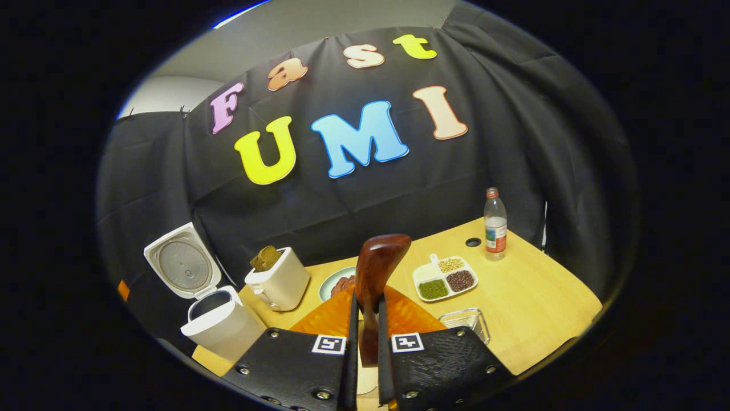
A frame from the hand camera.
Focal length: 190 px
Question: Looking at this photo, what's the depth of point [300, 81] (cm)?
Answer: I'd estimate 64.3cm.

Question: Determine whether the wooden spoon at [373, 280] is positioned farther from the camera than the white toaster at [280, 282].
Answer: No

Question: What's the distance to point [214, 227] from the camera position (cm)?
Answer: Roughly 78.0cm from the viewpoint.

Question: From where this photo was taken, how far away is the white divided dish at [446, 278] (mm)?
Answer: About 416mm from the camera.

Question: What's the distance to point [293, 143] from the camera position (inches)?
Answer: Point [293, 143] sits about 28.3in away.

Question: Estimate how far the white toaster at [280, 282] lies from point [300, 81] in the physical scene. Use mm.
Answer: I get 978mm.

